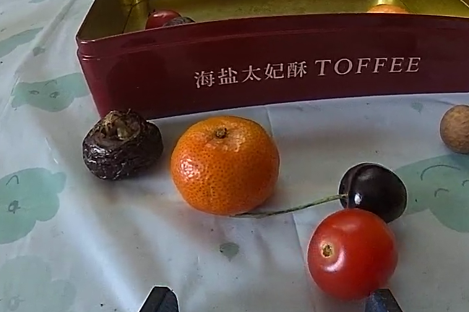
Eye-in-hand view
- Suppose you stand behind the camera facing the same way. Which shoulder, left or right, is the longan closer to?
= right
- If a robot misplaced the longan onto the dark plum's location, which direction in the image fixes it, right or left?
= right
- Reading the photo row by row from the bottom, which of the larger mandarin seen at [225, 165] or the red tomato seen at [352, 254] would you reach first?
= the red tomato
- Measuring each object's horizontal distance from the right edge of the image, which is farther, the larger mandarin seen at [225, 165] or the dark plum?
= the larger mandarin
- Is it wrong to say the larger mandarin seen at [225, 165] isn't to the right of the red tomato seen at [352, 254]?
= no
